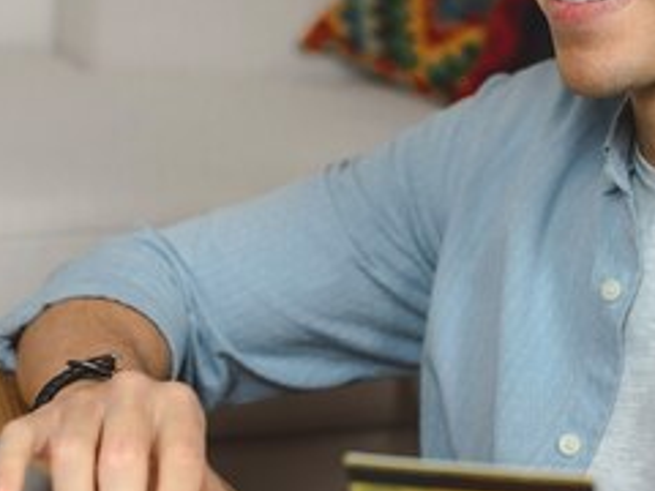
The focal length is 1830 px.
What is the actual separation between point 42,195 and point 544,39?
629mm

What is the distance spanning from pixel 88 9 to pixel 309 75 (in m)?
0.37

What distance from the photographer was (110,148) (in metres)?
2.29

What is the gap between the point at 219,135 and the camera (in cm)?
240

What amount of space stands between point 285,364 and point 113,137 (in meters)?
1.02

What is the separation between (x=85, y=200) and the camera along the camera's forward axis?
208 centimetres

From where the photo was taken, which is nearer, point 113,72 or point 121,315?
point 121,315

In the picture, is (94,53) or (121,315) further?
(94,53)

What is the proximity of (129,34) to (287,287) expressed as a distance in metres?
1.59

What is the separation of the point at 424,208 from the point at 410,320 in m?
0.10

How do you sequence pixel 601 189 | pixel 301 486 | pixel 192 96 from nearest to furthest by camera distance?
pixel 601 189 → pixel 301 486 → pixel 192 96

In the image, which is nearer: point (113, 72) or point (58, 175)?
point (58, 175)

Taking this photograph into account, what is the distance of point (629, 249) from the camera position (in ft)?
3.78

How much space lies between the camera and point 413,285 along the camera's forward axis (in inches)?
54.9

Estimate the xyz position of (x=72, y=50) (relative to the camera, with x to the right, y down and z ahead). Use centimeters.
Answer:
(-42, -32, 301)

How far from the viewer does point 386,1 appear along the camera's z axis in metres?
2.85

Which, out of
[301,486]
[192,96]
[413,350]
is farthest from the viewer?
[192,96]

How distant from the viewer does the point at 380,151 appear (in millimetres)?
1408

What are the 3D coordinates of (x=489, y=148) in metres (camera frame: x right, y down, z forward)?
(0.12, -0.07, 1.33)

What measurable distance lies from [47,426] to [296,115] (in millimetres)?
1617

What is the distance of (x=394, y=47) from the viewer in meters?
2.83

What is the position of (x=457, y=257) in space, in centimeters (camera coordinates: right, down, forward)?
(9, 1, 129)

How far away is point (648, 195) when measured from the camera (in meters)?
1.18
